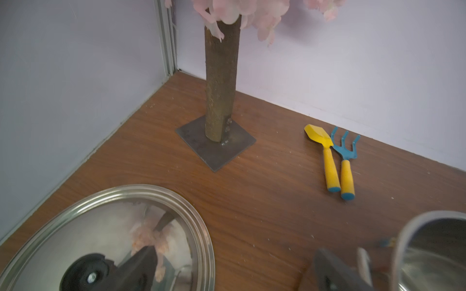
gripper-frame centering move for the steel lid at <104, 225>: 19.6 centimetres left; 11.8 centimetres down
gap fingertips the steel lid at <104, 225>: 25.5 centimetres
